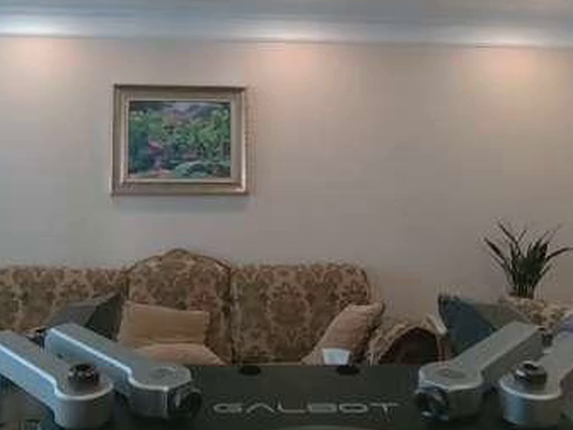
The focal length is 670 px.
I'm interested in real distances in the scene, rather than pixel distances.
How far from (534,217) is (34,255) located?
303.1 centimetres

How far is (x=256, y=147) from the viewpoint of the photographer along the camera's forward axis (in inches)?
158.40

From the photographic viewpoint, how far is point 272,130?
13.301ft

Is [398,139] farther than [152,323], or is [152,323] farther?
[398,139]

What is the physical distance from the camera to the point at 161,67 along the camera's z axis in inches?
156.35

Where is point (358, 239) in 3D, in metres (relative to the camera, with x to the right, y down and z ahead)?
(0.434, 0.143, 4.074)

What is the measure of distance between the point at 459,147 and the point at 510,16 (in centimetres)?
96.7

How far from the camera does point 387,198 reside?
413.9 centimetres

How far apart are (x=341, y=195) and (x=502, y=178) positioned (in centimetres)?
105.3

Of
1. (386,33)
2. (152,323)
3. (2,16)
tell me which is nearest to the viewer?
(152,323)

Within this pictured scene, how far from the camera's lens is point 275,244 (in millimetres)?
3983

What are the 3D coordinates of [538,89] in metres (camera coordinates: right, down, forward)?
(1.652, -0.827, 4.423)

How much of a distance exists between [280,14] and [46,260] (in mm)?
2031

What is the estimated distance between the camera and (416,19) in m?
4.267

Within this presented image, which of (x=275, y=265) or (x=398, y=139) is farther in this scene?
(x=398, y=139)

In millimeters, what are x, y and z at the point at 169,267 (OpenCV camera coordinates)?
(-629, 278, 3637)

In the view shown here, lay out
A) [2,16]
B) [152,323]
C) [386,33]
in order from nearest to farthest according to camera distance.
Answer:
[152,323] → [2,16] → [386,33]

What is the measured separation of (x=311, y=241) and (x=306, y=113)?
78.2cm

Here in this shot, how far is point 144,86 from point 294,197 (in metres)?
1.113

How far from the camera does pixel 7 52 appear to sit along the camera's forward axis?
150.12 inches

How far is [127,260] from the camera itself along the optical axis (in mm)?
3818

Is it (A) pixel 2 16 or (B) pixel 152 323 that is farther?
(A) pixel 2 16

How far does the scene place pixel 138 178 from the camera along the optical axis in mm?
3876
